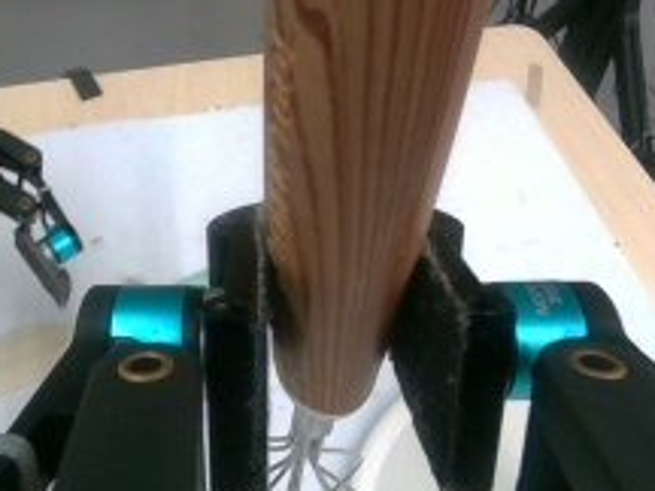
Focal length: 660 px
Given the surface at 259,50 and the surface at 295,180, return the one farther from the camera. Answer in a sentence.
The surface at 259,50 is the farther one.
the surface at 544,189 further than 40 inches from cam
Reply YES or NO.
NO.
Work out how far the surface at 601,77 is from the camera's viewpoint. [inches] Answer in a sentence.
Its depth is about 56 inches.
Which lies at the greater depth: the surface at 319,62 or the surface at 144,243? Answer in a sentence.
The surface at 144,243 sits farther back.
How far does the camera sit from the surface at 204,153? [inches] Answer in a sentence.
It's roughly 21 inches from the lens.
